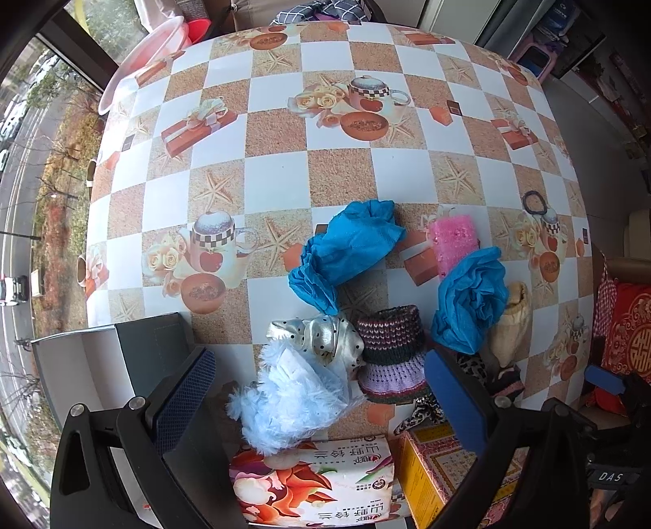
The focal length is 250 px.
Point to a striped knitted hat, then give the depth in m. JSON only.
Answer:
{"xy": [393, 354], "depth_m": 0.163}

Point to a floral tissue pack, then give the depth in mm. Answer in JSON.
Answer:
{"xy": [313, 480], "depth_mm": 164}

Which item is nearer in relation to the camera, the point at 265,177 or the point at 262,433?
the point at 262,433

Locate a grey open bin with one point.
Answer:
[106,362]

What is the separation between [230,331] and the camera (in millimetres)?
230

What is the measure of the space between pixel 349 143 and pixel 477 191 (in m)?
0.154

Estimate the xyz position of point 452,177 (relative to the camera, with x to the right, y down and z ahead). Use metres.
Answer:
(0.146, -0.110, 0.230)

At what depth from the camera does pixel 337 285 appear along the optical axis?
23.0 centimetres

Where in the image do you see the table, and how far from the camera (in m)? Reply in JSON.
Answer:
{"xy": [277, 171], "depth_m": 0.232}

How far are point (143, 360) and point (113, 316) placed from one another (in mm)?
142

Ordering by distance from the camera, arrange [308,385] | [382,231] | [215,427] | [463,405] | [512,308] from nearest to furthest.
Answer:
[463,405]
[308,385]
[382,231]
[512,308]
[215,427]

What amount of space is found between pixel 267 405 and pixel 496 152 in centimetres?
37.6

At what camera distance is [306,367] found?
0.497 ft

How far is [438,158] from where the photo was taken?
0.230 m

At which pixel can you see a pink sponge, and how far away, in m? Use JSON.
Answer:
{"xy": [454, 242], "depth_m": 0.209}

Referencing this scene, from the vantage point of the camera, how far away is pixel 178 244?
233mm

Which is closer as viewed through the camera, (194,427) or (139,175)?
(194,427)

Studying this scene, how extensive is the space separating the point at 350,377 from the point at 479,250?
0.141 metres

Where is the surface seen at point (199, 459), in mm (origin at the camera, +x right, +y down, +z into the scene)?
(-117, 177, 175)

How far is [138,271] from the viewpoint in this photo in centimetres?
23.2

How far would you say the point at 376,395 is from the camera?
0.568ft

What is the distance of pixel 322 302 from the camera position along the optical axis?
0.576ft
